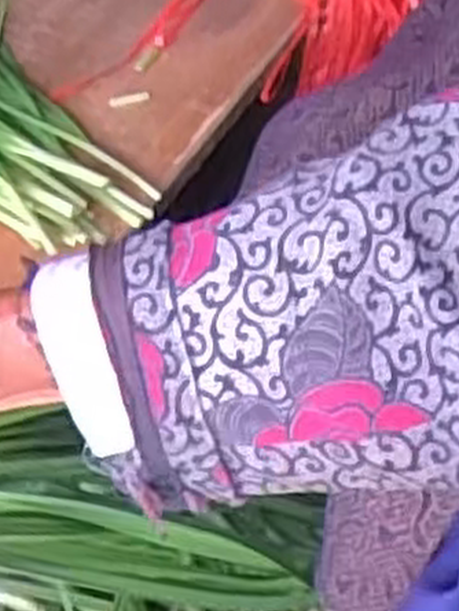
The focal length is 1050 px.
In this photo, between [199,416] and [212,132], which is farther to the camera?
[212,132]

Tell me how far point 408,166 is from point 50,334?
138mm

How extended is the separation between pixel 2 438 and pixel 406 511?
178 millimetres

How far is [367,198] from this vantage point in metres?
0.349

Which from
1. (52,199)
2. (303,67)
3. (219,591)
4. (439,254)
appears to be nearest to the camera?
(439,254)

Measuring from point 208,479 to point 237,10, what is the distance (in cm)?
46.7

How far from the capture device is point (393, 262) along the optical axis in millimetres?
344

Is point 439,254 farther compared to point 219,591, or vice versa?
point 219,591

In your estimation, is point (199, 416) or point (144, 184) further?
point (144, 184)

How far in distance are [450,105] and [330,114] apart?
92 millimetres

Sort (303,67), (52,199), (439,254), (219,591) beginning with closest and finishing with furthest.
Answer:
(439,254) < (219,591) < (52,199) < (303,67)

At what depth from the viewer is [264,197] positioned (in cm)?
37.4

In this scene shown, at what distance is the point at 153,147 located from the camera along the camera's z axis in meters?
0.710

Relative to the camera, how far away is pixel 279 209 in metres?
0.368

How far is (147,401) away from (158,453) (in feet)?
0.075

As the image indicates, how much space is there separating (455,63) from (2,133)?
346mm

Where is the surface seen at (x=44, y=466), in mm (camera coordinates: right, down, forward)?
(-81, 70, 470)

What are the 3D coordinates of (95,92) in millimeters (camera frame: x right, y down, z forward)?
(-92, -147, 728)

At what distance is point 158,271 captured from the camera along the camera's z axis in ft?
1.203

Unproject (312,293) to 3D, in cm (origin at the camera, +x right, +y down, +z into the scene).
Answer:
(2.8, -0.4, 35.1)

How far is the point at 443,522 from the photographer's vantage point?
39.1 cm

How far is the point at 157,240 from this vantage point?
37.8cm

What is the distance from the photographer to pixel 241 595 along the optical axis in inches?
18.50
